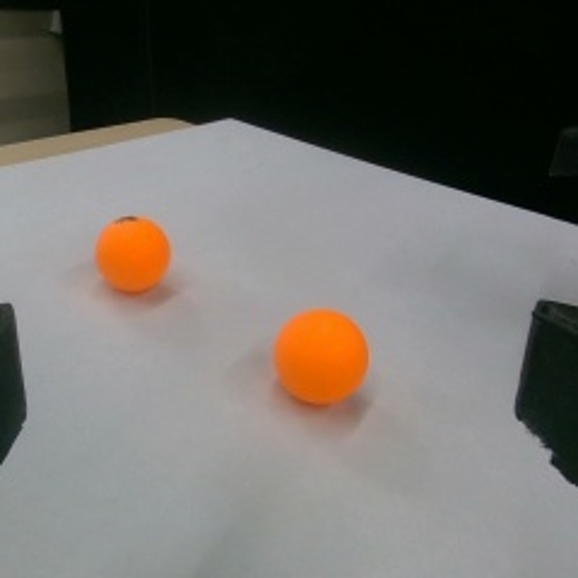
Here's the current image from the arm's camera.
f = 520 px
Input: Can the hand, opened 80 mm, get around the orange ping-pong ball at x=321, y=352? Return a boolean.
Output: true
